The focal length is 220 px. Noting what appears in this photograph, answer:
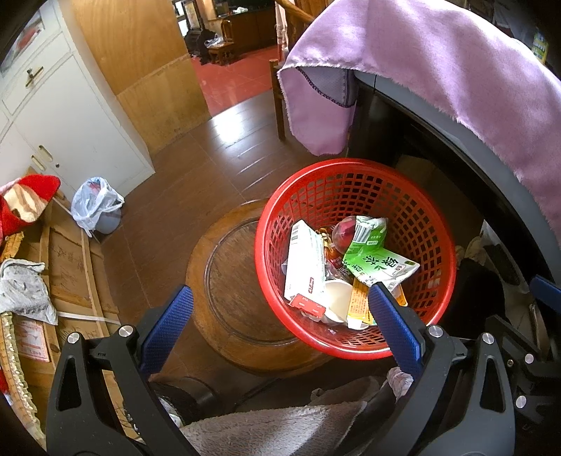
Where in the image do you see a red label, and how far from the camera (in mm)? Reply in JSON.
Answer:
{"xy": [308, 305], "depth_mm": 198}

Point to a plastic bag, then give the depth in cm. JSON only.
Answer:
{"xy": [96, 207], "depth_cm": 71.3}

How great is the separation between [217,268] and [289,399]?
551mm

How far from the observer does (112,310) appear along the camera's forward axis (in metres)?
0.666

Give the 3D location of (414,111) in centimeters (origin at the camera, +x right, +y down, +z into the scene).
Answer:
(12.6, -10.7, 15.4)

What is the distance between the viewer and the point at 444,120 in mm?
129

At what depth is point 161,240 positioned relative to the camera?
33.96 inches

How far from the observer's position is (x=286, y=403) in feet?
1.776

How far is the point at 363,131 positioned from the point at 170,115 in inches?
54.57

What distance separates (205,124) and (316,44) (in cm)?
134.9

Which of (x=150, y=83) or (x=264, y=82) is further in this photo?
(x=264, y=82)

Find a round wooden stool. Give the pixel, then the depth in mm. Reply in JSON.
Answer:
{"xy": [231, 280], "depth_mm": 366}

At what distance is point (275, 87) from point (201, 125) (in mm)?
711

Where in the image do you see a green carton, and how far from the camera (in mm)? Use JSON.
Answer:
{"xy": [380, 261], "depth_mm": 254}

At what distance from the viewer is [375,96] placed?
19.6 centimetres

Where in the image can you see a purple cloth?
[438, 70]

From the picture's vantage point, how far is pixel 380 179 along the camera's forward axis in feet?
0.774

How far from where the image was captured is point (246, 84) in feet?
5.554

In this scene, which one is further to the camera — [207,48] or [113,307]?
[207,48]

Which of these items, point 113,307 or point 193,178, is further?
point 193,178

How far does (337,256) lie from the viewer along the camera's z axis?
29.5 centimetres

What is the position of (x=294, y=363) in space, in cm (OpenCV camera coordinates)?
(2.1, 22.0, 29.1)

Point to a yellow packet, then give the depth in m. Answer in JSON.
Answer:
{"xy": [357, 303], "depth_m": 0.230}
